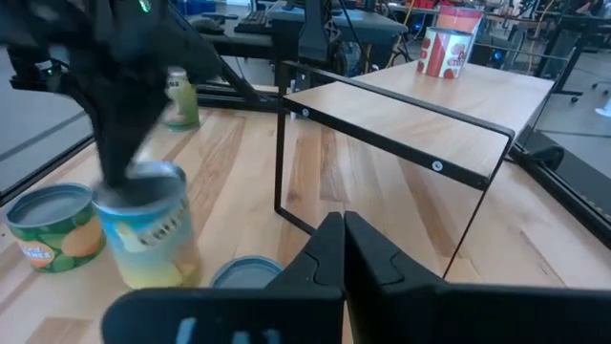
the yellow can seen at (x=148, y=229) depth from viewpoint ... 0.227 metres.
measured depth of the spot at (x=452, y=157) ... 0.231 metres.
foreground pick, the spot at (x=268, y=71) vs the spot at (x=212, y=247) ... The spot at (x=212, y=247).
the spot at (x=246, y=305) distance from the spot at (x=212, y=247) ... 0.315 metres.
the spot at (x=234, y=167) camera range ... 0.465 metres.
